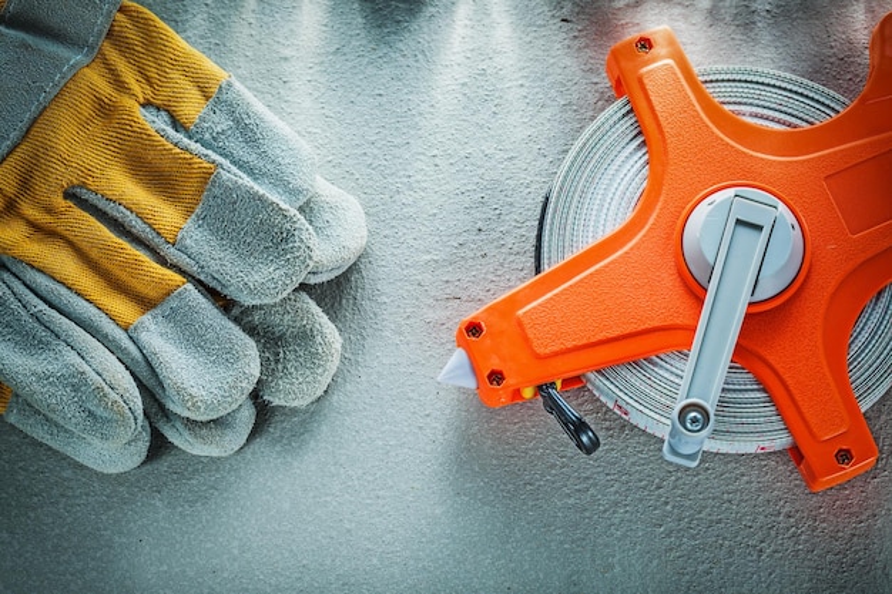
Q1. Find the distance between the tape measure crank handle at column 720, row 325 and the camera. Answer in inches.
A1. 22.3 in

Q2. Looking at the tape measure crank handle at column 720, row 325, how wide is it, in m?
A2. 0.014 m

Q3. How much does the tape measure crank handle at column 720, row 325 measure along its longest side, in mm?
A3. 103 mm

